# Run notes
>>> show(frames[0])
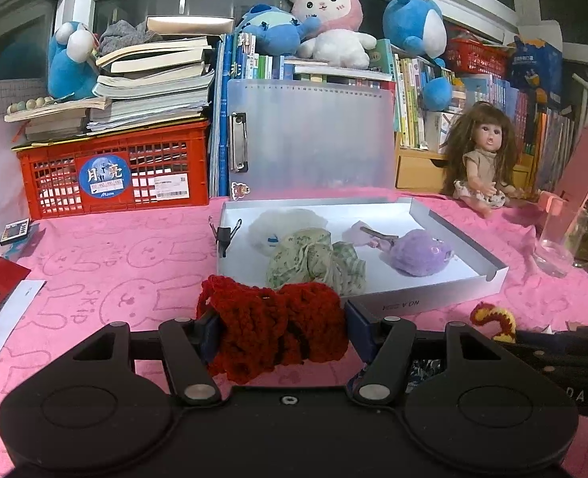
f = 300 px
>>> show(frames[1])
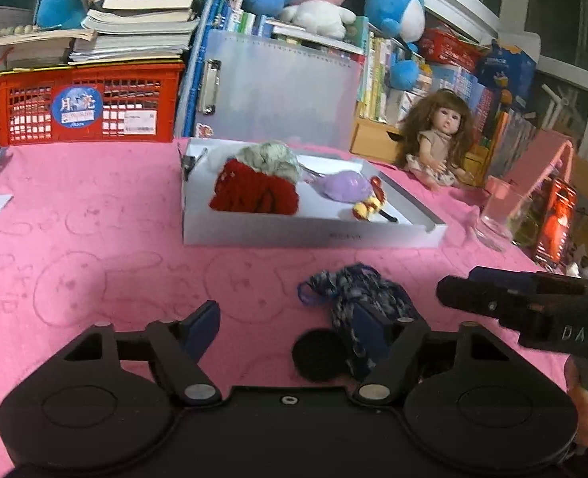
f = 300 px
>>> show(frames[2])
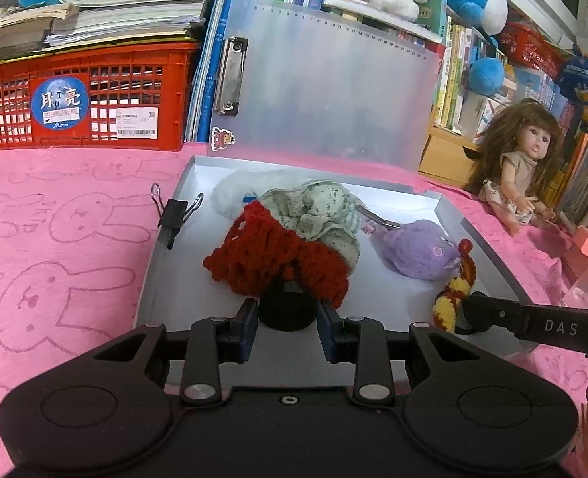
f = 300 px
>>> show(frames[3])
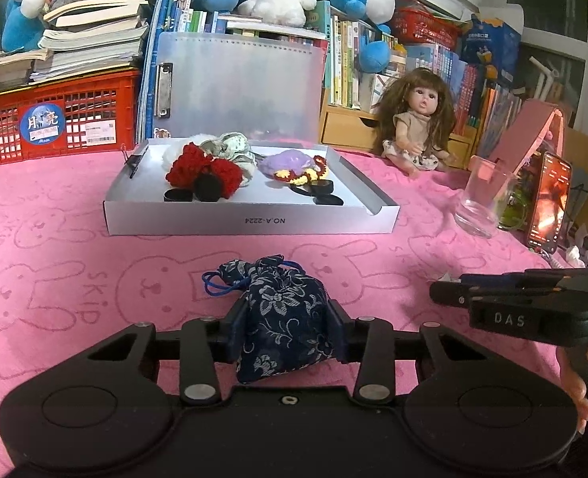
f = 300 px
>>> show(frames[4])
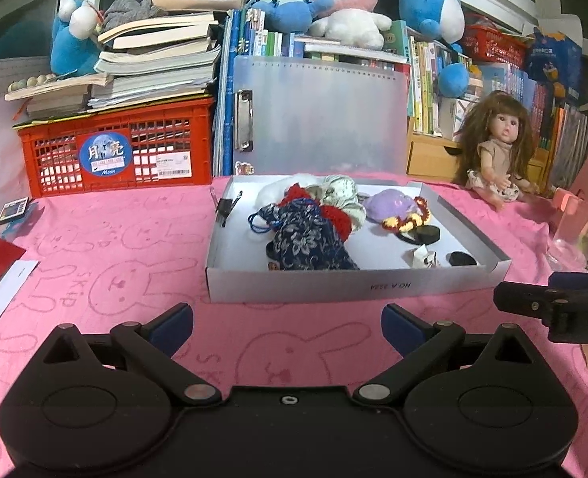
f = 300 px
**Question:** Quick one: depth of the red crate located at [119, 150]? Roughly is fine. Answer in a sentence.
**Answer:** The camera's distance to the red crate located at [119, 150] comes out to 43 centimeters.

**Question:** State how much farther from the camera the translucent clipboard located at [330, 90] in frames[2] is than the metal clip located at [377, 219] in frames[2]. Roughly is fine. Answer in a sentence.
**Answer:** Relative to the camera, the translucent clipboard located at [330, 90] in frames[2] is deeper than the metal clip located at [377, 219] in frames[2] by 9 centimeters.

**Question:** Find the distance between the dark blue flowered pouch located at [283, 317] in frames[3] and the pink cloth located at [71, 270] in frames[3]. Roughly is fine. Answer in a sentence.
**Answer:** The estimated distance from the pink cloth located at [71, 270] in frames[3] to the dark blue flowered pouch located at [283, 317] in frames[3] is 19 centimeters.

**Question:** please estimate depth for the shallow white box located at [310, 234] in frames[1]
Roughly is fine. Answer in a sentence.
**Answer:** The image puts the shallow white box located at [310, 234] in frames[1] at a depth of 27 centimeters.

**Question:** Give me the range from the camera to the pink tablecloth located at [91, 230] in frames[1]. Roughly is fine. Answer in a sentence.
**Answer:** The pink tablecloth located at [91, 230] in frames[1] appears at a camera distance of 23 centimeters.

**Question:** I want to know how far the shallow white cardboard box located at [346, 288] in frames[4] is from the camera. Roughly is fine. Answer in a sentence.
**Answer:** From where the picture was taken, the shallow white cardboard box located at [346, 288] in frames[4] is about 24 centimeters away.

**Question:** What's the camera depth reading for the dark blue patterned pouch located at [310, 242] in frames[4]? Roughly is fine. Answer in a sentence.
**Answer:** The z-distance from the camera to the dark blue patterned pouch located at [310, 242] in frames[4] is 25 centimeters.

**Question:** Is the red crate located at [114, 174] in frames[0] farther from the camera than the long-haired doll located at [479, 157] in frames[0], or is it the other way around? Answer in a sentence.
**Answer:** Of the red crate located at [114, 174] in frames[0] and the long-haired doll located at [479, 157] in frames[0], the one farther from the camera is the long-haired doll.

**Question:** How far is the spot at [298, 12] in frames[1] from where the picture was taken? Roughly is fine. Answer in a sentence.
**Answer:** Relative to the camera, the spot at [298, 12] in frames[1] sits at a depth of 51 centimeters.

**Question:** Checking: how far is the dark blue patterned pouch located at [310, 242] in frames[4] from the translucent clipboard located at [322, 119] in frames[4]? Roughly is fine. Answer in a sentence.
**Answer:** The actual distance between the dark blue patterned pouch located at [310, 242] in frames[4] and the translucent clipboard located at [322, 119] in frames[4] is close to 32 centimeters.

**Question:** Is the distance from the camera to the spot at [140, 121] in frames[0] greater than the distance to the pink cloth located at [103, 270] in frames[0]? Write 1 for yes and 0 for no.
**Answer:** 1

